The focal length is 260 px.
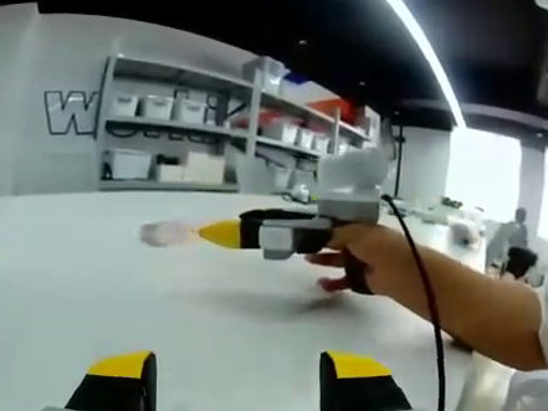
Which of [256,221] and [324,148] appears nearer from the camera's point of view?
[256,221]

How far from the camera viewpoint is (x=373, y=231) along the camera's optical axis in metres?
0.257

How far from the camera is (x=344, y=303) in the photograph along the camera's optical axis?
11.35 inches

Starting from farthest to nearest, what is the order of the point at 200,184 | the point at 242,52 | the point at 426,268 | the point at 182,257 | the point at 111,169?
the point at 242,52 > the point at 200,184 > the point at 111,169 > the point at 182,257 > the point at 426,268

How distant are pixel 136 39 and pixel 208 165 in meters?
1.774

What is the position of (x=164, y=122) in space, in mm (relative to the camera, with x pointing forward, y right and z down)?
(2222, -976, -797)

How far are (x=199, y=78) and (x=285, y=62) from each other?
1.763 m

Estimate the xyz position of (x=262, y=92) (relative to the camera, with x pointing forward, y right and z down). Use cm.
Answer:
(294.5, -9.6, -134.3)

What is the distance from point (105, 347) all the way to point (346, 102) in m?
5.449

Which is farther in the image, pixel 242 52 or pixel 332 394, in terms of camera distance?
pixel 242 52

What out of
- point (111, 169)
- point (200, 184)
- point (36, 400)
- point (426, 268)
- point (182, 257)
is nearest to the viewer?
point (36, 400)

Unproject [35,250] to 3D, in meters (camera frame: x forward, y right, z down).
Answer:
(0.276, -0.358, 0.055)

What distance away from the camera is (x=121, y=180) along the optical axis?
2086mm

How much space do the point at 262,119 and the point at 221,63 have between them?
38.01 inches

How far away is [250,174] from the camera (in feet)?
6.807

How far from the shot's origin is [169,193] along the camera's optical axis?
1106 millimetres

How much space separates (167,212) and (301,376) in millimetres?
608

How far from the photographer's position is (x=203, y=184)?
2.650 m

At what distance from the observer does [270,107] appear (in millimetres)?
3470

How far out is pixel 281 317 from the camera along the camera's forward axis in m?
0.241

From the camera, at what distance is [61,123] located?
6.300ft

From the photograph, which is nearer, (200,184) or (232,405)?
(232,405)

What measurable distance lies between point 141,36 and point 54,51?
1010 mm
